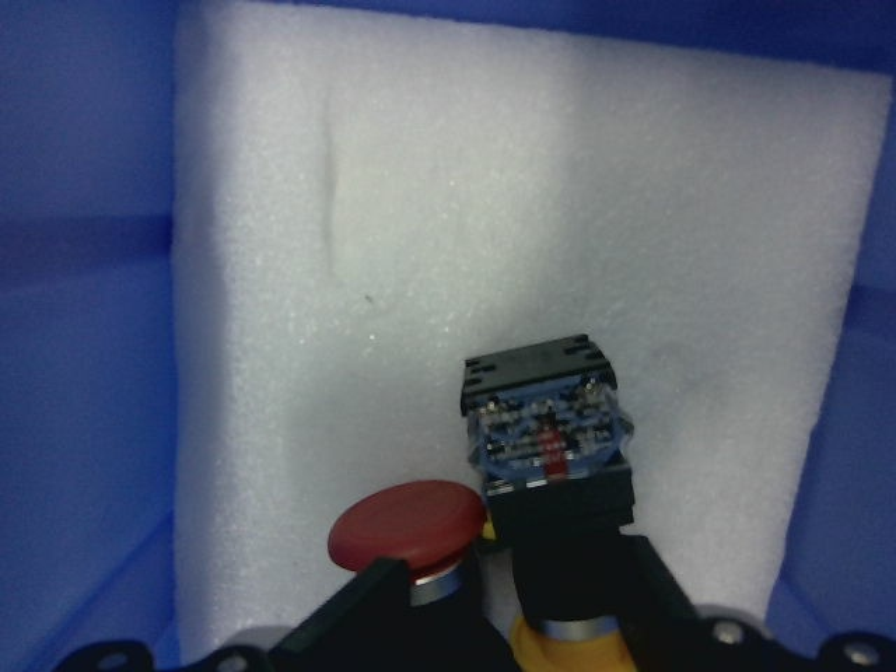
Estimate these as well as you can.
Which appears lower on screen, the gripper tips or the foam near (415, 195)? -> the gripper tips
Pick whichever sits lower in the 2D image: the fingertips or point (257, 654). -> point (257, 654)
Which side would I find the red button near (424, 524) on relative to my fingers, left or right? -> left
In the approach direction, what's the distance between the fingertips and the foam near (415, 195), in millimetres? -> 31 millimetres
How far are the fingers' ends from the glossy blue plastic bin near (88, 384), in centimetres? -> 10.9 centimetres
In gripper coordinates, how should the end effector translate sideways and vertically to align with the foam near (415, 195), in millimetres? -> left 23 millimetres and up 94 millimetres
